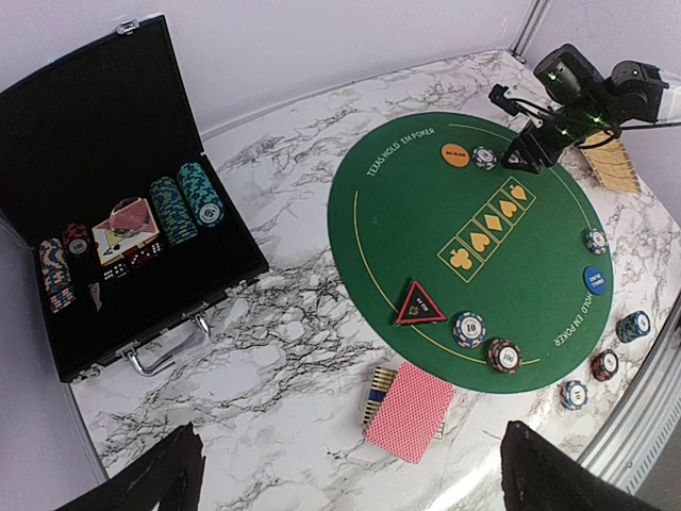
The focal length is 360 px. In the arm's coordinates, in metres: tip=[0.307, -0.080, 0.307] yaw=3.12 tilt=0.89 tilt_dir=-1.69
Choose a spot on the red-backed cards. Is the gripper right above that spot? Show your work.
Red-backed cards: pixel (410, 414)
Where the gripper would land: (320, 432)
Error right in the image ~ 0.092 m
Error up in the image ~ 0.017 m
Image right, in the arm's axes = (cos(yaw), sin(yaw)) = (cos(3.12), sin(3.12)) = (-1.000, 0.022)
Image up, in the arm's axes = (-sin(yaw), cos(yaw)) = (-0.022, -1.000)
Move = error right * image right + error up * image up = 0.092 * (-1.000, 0.022) + 0.017 * (-0.022, -1.000) = (-0.092, -0.015) m
Target = tip + move = (0.307, -0.080) + (-0.092, -0.015) = (0.215, -0.095) m
Length of the move = sqrt((-0.092)**2 + (-0.015)**2) = 0.093 m
Lined up (within 0.02 m)? 0.093 >= 0.02, so no
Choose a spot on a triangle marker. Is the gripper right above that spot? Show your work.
Triangle marker: pixel (418, 306)
Where the gripper would land: (320, 432)
Error right in the image ~ 0.117 m
Error up in the image ~ 0.146 m
Image right, in the arm's axes = (cos(yaw), sin(yaw)) = (cos(3.12), sin(3.12)) = (-1.000, 0.022)
Image up, in the arm's axes = (-sin(yaw), cos(yaw)) = (-0.022, -1.000)
Move = error right * image right + error up * image up = 0.117 * (-1.000, 0.022) + 0.146 * (-0.022, -1.000) = (-0.120, -0.143) m
Target = tip + move = (0.307, -0.080) + (-0.120, -0.143) = (0.187, -0.223) m
Length of the move = sqrt((-0.120)**2 + (-0.143)**2) = 0.187 m
Lined up (within 0.02 m)? 0.187 >= 0.02, so no
